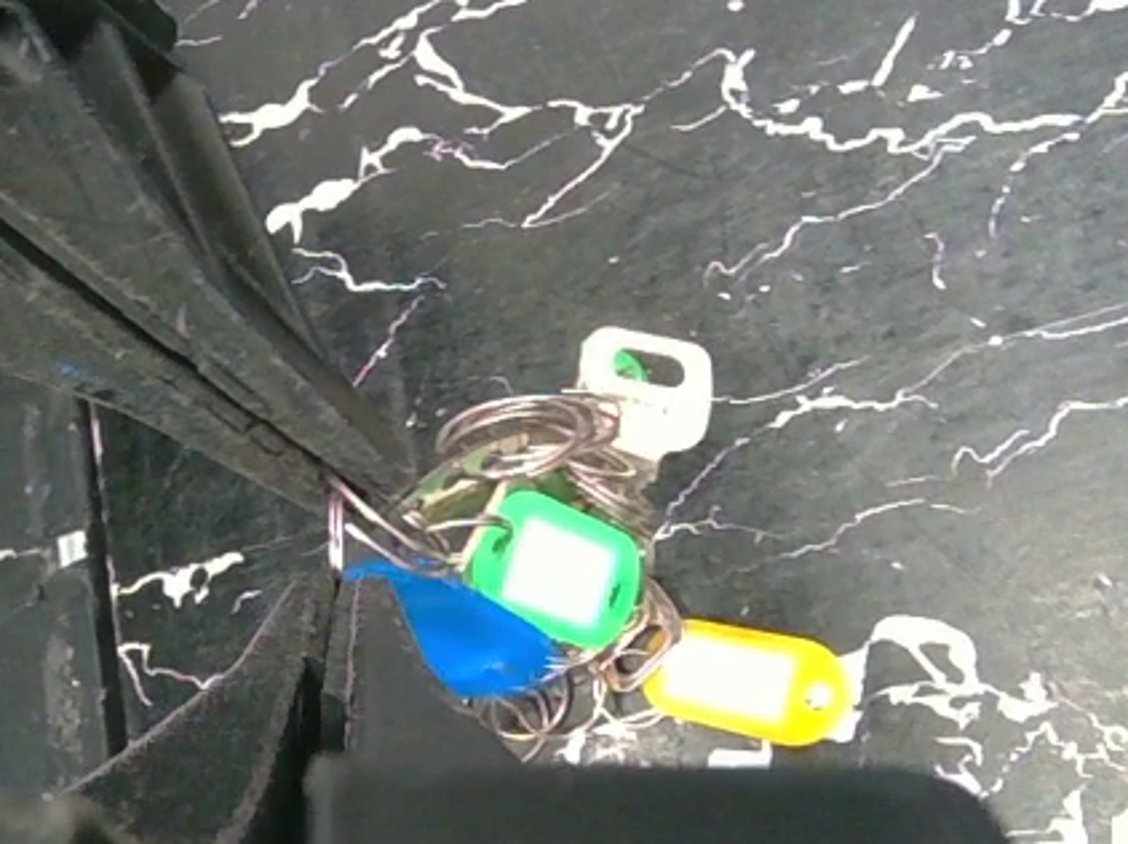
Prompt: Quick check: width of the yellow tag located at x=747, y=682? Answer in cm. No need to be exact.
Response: 2 cm

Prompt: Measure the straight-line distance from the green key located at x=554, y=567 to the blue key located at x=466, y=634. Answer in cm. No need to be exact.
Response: 2 cm

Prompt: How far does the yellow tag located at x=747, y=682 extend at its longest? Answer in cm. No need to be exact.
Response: 4 cm

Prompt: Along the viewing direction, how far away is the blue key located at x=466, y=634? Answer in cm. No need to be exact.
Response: 18 cm

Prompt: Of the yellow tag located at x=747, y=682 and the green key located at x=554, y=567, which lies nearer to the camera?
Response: The green key

